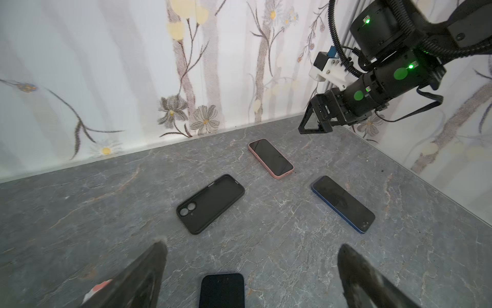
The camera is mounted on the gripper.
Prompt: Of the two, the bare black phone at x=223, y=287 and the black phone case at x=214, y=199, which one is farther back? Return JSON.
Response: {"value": "black phone case"}

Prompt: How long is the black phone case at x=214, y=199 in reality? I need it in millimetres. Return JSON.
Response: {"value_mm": 150}

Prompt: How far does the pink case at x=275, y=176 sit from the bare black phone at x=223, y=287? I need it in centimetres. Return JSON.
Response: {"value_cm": 26.1}

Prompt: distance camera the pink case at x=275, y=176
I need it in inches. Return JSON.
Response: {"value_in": 18.3}

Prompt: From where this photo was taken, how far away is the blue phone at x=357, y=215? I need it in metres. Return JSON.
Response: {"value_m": 0.404}

